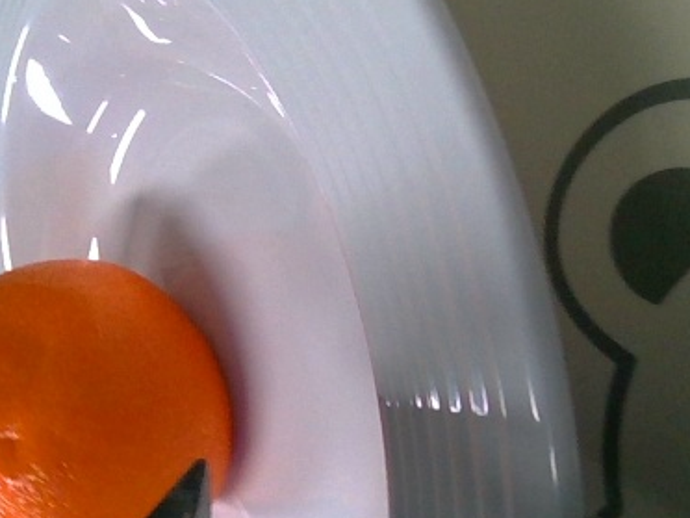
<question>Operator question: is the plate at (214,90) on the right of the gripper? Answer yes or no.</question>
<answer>no</answer>
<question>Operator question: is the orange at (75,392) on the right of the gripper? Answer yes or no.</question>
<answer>no</answer>
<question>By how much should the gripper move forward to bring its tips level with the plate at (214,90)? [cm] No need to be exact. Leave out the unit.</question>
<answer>7</answer>
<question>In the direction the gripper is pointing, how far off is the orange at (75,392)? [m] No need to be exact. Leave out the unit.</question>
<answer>0.04</answer>
